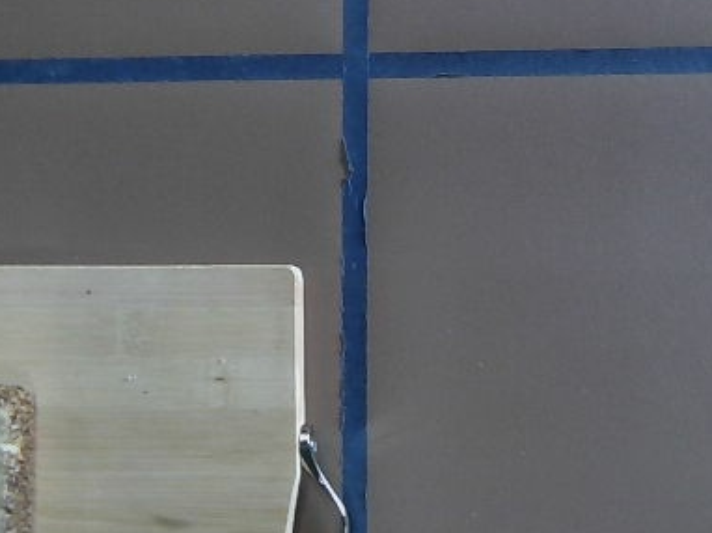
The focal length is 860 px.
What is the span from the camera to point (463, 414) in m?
0.34

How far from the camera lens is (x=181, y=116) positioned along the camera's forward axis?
1.163 feet

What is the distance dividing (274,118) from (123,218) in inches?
2.90

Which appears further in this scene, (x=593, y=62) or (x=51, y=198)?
(x=51, y=198)

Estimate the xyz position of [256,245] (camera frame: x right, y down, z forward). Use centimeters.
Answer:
(-4.0, -0.9, 35.0)

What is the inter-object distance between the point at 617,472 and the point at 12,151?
276mm

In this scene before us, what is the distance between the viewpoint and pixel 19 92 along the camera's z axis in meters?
0.36

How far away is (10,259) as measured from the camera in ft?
1.19

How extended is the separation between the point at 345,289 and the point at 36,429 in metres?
0.13

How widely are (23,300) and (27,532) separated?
9.0 cm

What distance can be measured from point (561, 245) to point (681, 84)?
3.07 inches

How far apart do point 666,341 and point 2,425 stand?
10.29 inches

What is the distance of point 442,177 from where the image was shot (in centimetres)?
34.2

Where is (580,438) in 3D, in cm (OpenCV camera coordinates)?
(8.8, 6.8, 33.4)

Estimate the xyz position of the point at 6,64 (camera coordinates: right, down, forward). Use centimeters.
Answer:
(-14.3, -8.3, 36.4)

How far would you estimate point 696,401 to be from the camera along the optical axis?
0.33m

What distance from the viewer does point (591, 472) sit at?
333mm

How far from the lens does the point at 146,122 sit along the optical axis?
356 millimetres

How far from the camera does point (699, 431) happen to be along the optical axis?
0.33 meters

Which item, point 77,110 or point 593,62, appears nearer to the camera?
point 593,62
